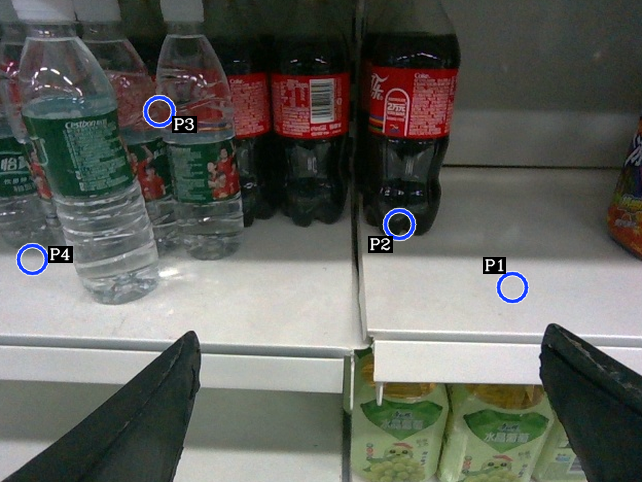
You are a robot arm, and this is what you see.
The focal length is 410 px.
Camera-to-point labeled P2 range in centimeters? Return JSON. {"result_cm": 41.7}
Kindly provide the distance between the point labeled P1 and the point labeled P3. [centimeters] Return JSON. {"result_cm": 33.0}
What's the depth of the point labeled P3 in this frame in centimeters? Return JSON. {"result_cm": 34.4}
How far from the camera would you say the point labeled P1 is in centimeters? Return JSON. {"result_cm": 34.6}
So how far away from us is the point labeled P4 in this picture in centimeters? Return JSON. {"result_cm": 40.7}
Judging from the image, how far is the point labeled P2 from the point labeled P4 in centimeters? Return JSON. {"result_cm": 36.4}
